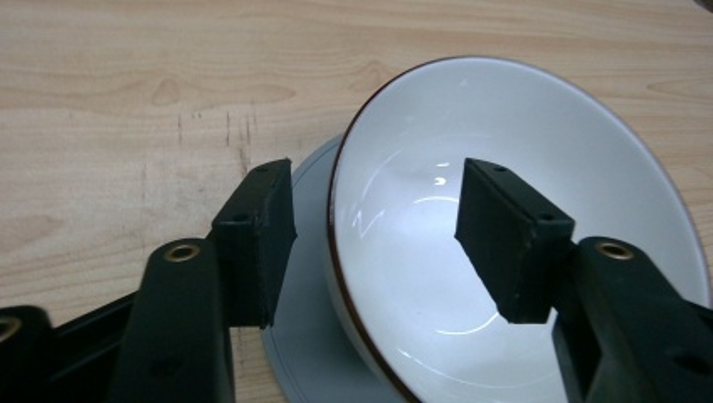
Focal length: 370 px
1. What's the distance to the spot at pixel (12, 185) from the camera position? Reply in plain English.
In this image, the depth of the spot at pixel (12, 185) is roughly 140 millimeters.
2. Say the depth of the spot at pixel (320, 200). Reply in plain English.
Along the camera's viewing axis, the spot at pixel (320, 200) is 162 millimeters out.
3. Straight-line distance, the bowl at (537, 133) to the plate at (306, 353)? Reply in plain English.
Going straight from the bowl at (537, 133) to the plate at (306, 353) covers 121 millimeters.
4. Find the depth of the bowl at (537, 133). Reply in plain English.
The distance from the camera to the bowl at (537, 133) is 138 millimeters.
5. Give me the range from the camera to the spot at pixel (458, 27). Reply in plain English.
Looking through the camera, the spot at pixel (458, 27) is about 229 millimeters away.
6. If you measured from the camera, would the spot at pixel (155, 138) or the plate at (306, 353) be closer? Reply in plain English.
Of the spot at pixel (155, 138) and the plate at (306, 353), the one in front from the camera's view is the plate at (306, 353).
